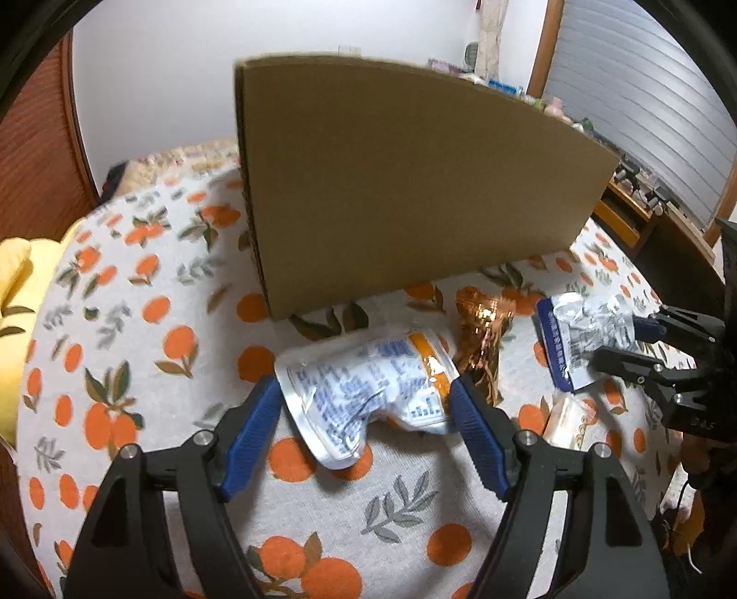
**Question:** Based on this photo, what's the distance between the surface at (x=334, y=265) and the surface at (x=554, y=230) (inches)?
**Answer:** Somewhere around 7.7 in.

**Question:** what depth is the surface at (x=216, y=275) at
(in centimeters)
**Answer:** Its depth is about 16.2 cm.

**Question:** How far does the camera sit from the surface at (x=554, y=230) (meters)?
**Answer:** About 0.199 m.

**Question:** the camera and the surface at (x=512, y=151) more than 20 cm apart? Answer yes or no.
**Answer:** no

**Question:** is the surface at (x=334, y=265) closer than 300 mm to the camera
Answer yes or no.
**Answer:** yes

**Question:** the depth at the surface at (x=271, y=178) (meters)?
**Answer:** Maybe 0.085 m.

